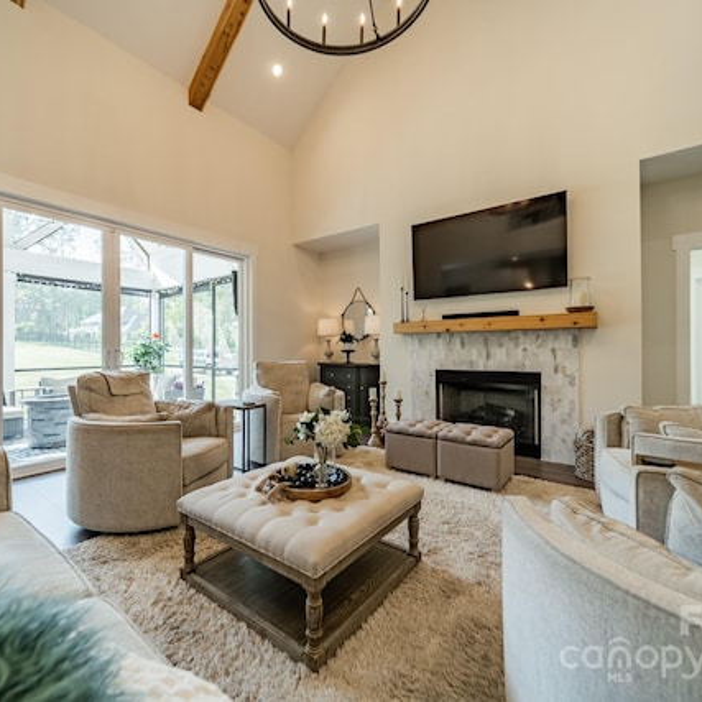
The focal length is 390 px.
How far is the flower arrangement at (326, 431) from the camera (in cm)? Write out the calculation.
Endpoints: (294, 427), (361, 431)
Real span ≈ 31.4 cm
Apparent span = √((361 - 294)² + (431 - 427)²) = 67 px
Depth = focal length · real span / apparent span = 390 · 31.4 / 67 = 182.8 cm
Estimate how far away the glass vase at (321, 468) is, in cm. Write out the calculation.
Endpoints: (320, 443), (323, 487)
Real span ≈ 20.2 cm
Apparent span = √((323 - 320)² + (487 - 443)²) = 44 px
Depth = focal length · real span / apparent span = 390 · 20.2 / 44 = 179.0 cm
